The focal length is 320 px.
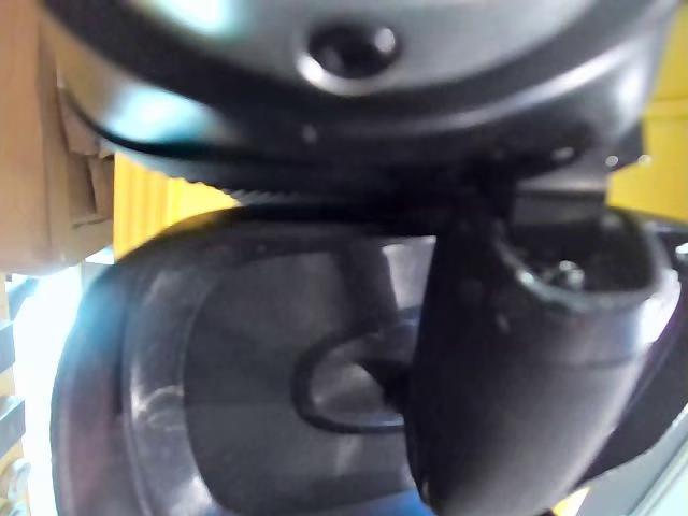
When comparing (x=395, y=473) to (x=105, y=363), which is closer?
(x=105, y=363)

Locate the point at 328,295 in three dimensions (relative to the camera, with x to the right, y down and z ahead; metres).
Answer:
(-0.008, 0.005, 0.081)

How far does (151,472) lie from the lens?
0.08 m

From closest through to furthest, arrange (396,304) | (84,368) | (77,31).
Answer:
(77,31)
(84,368)
(396,304)

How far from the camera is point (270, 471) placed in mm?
98

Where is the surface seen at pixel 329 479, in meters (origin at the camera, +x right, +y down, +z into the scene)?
(-0.010, 0.067, 0.105)

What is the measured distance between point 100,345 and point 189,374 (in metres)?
0.02

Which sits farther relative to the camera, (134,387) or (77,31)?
(134,387)

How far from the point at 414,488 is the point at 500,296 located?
9.5 centimetres

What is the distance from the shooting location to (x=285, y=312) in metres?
0.08

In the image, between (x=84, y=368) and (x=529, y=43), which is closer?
(x=529, y=43)

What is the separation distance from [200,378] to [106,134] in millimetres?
58

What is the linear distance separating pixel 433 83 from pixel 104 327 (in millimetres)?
74

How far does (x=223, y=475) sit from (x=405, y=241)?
0.282ft

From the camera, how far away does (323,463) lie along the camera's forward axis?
0.10 m

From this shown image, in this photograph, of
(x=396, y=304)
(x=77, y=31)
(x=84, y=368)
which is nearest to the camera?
(x=77, y=31)

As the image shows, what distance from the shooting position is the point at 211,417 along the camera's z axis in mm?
87

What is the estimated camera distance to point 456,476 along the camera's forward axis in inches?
2.72

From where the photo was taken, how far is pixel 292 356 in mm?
85

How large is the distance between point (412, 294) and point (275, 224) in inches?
1.54

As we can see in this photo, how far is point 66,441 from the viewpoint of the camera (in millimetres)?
63

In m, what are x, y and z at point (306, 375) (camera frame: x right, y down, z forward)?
(-0.014, 0.028, 0.088)

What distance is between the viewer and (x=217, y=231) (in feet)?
0.23
